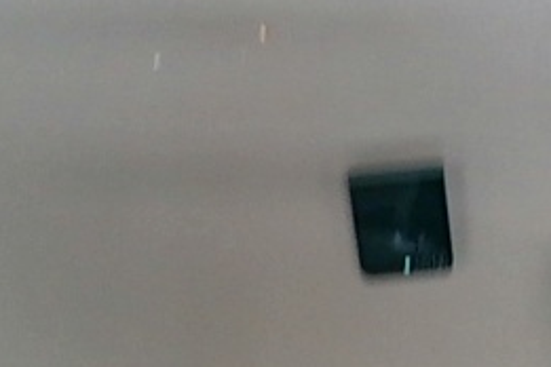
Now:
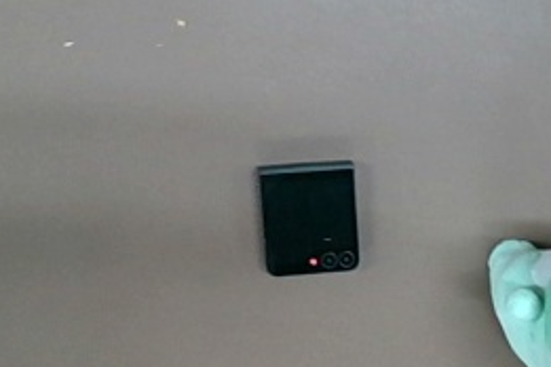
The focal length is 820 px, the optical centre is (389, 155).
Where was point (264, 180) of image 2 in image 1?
[354, 190]
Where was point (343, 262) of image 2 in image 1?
[437, 262]
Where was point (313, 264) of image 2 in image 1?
[407, 264]
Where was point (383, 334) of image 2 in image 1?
[481, 330]
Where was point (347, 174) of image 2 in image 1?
[436, 181]
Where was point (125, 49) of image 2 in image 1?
[212, 59]
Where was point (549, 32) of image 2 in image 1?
out of view
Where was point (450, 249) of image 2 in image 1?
[549, 246]
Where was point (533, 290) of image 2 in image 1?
out of view
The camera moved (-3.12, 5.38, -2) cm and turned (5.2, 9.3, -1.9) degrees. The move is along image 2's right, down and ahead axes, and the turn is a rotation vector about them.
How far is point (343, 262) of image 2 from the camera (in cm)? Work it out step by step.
In image 1: (437, 262)
Lens distortion: small
Without the rotation = (437, 262) rotated by (-5.2, -9.3, 1.9) degrees = (298, 339)
Parallax in y = 339 - 262 = 77 px
Pixels from centre = 339 - 155 = 184 px
Depth = (focal length * move down - pixels from centre * move ahead) / parallax = (820 * 5.38 - 184 * (-2)) / 77 = (4411.6 - (-368)) / 77 = 4779.6 / 77 = 62.1 cm
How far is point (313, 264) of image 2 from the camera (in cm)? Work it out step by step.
In image 1: (407, 264)
Lens distortion: small
Without the rotation = (407, 264) rotated by (-5.2, -9.3, 1.9) degrees = (267, 341)
Parallax in y = 341 - 264 = 77 px
Pixels from centre = 341 - 155 = 186 px
Depth = (focal length * move down - pixels from centre * move ahead) / parallax = (820 * 5.38 - 186 * (-2)) / 77 = (4411.6 - (-372)) / 77 = 4783.6 / 77 = 62.1 cm
